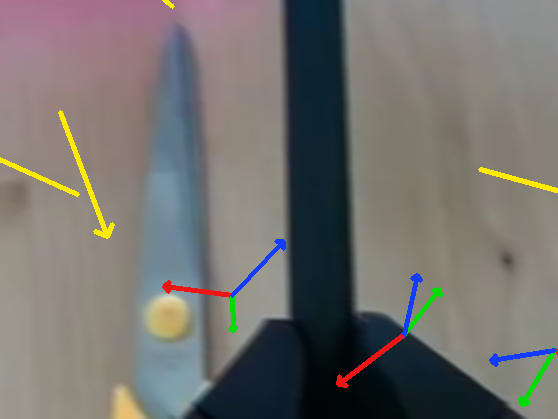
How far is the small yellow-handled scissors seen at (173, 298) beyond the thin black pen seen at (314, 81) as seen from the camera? 5.5 cm.
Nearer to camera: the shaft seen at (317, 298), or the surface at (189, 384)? The shaft seen at (317, 298).
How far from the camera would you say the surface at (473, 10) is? 19.2 cm.
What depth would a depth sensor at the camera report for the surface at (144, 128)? 19.0 cm.
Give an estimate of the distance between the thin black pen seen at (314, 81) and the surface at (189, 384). 7.9 cm.
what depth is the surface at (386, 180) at 17.7 cm.
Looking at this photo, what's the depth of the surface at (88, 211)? 18.3 cm.
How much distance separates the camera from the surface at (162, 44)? 19.9 cm.
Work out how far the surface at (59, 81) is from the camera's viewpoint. 19.8 cm.
